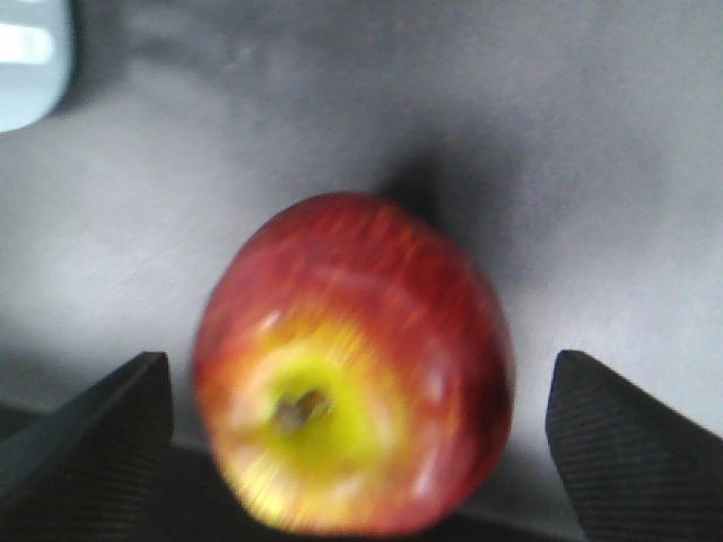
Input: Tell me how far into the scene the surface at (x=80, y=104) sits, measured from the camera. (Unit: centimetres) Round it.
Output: 19 cm.
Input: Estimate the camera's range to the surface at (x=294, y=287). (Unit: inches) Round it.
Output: 4 in.
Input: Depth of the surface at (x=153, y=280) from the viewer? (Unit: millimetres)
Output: 201 mm.
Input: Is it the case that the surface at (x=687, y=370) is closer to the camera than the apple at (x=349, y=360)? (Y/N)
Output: N.
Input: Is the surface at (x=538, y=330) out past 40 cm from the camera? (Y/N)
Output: N.
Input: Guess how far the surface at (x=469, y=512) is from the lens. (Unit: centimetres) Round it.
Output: 20 cm.
